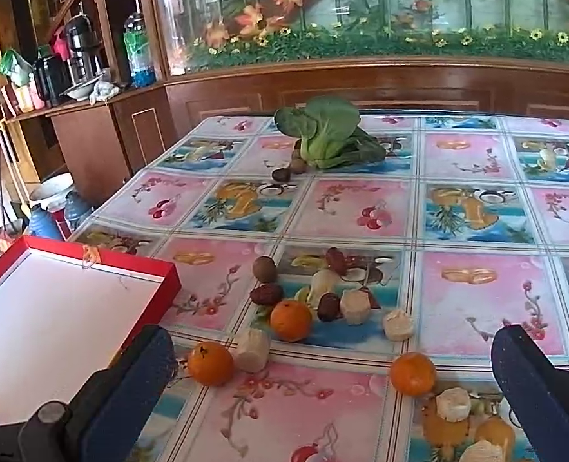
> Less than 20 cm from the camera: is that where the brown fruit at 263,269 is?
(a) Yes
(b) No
b
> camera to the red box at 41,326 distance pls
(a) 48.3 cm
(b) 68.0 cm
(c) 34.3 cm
c
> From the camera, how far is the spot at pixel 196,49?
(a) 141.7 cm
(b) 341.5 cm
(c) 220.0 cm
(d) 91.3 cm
a
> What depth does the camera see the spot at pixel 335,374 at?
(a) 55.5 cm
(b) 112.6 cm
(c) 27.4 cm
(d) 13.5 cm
c
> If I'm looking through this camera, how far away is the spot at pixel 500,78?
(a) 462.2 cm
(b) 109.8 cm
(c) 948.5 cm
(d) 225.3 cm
b
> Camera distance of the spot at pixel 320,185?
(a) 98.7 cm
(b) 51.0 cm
b
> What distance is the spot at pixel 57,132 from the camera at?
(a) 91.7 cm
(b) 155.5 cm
b
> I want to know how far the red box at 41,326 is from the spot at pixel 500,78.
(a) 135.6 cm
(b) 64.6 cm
a
